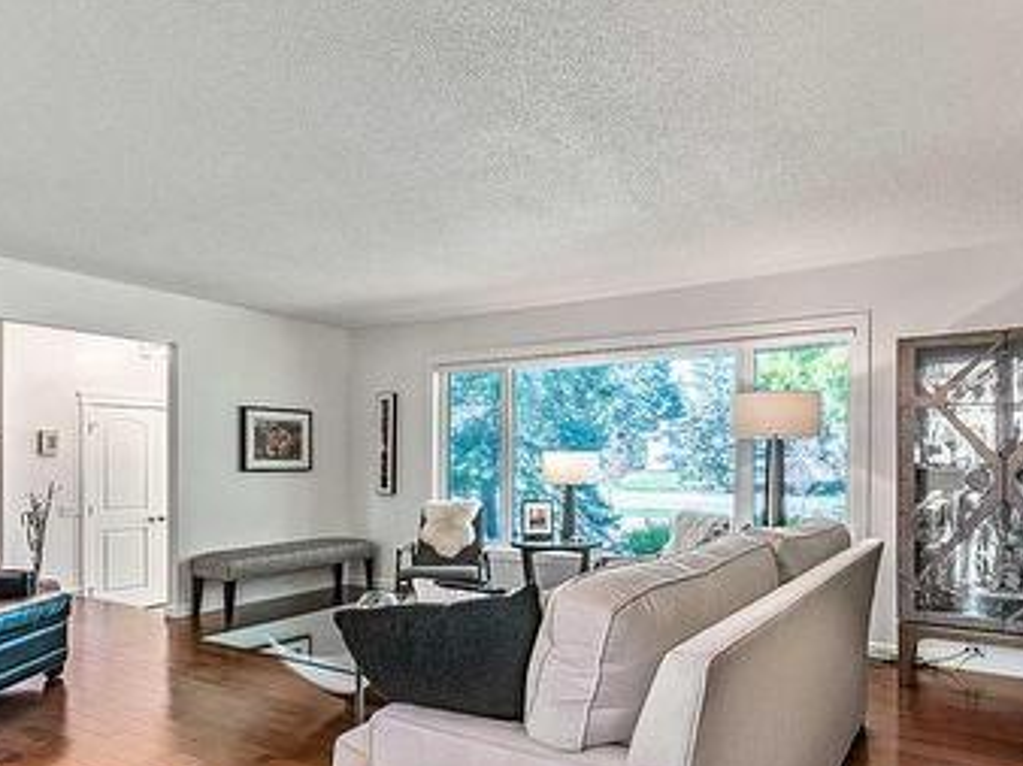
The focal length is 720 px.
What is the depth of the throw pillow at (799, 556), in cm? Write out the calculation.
Opposite edges: (775, 560), (847, 527)
Physical span ≈ 27.5 cm
Apparent span = √((847 - 775)² + (560 - 527)²) = 79 px
Distance from the camera = focal length · physical span / apparent span = 720 · 27.5 / 79 = 250.6 cm
